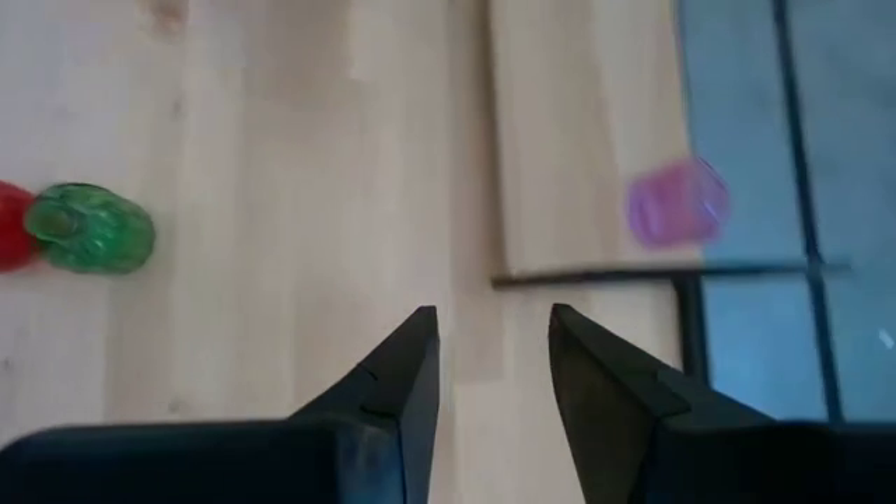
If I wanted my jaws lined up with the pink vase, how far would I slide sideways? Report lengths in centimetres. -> right: 18.5
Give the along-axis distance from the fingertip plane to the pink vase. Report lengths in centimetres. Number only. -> 27.9
